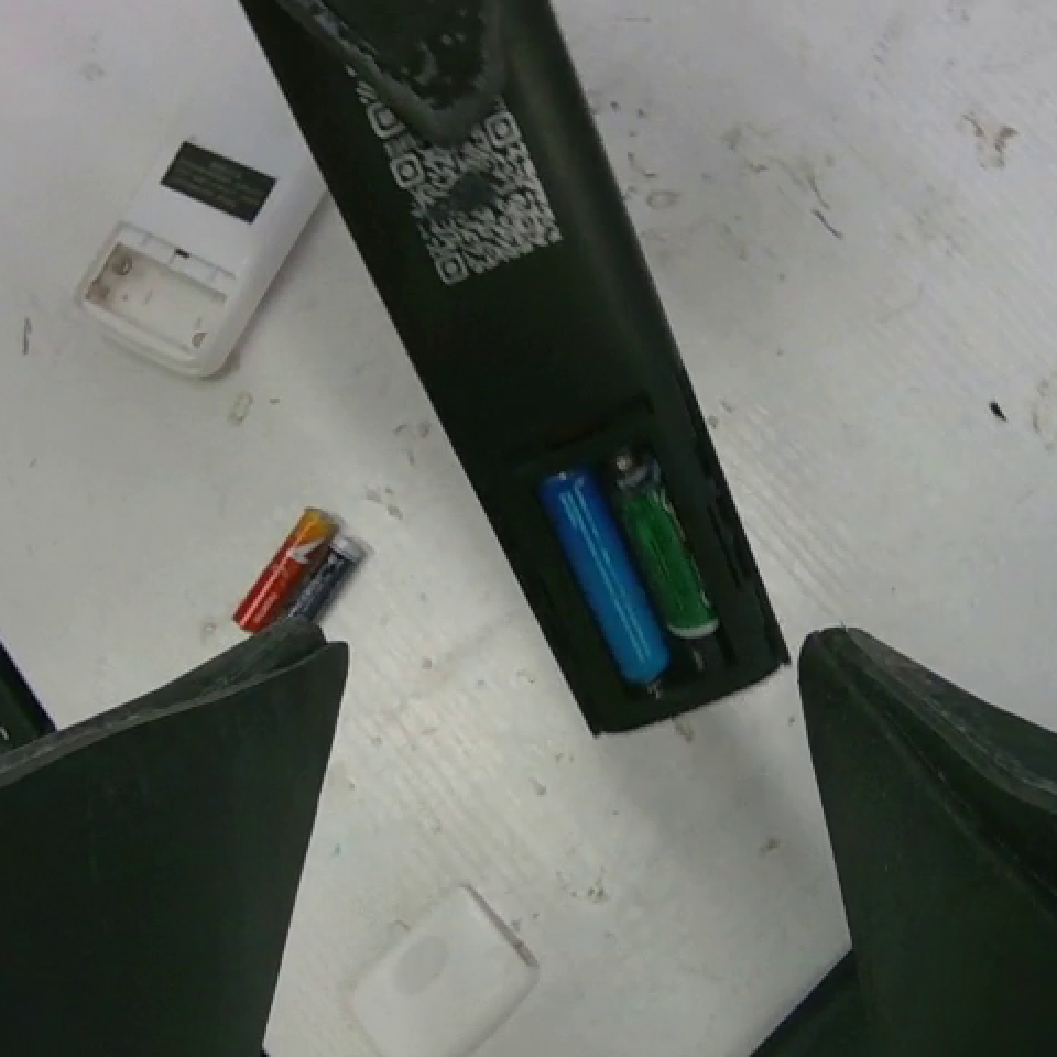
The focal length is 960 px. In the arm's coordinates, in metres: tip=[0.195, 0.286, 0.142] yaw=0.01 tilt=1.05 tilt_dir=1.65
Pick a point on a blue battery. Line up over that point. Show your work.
Blue battery: at (569, 489)
Spot straight below the gripper: (576, 648)
Gap right in the picture ≈ 0.001 m
Gap up in the picture ≈ 0.024 m
Picture right, in the arm's axes = (cos(yaw), sin(yaw)) = (cos(0.01), sin(0.01)) = (1.000, 0.010)
Picture up, in the arm's axes = (-sin(yaw), cos(yaw)) = (-0.010, 1.000)
Move = gap right × picture right + gap up × picture up = 0.001 × (1.000, 0.010) + 0.024 × (-0.010, 1.000) = (0.001, 0.024) m
New position = tip + move = (0.195, 0.286) + (0.001, 0.024) = (0.196, 0.310) m
Distance to move = √(0.001² + 0.024²) = 0.024 m
Lined up to begin with (within 0.02 m)? 0.024 ≥ 0.02, so no
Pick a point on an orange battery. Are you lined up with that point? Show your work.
Orange battery: at (302, 549)
Spot straight below the gripper: (576, 648)
Gap right in the picture ≈ -0.099 m
Gap up in the picture ≈ 0.036 m
Picture right, in the arm's axes = (cos(yaw), sin(yaw)) = (cos(0.01), sin(0.01)) = (1.000, 0.010)
Picture up, in the arm's axes = (-sin(yaw), cos(yaw)) = (-0.010, 1.000)
Move = gap right × picture right + gap up × picture up = -0.099 × (1.000, 0.010) + 0.036 × (-0.010, 1.000) = (-0.099, 0.035) m
New position = tip + move = (0.195, 0.286) + (-0.099, 0.035) = (0.096, 0.321) m
Distance to move = √((-0.099)² + 0.035²) = 0.105 m
Lined up (within 0.02 m)? 0.105 ≥ 0.02, so no
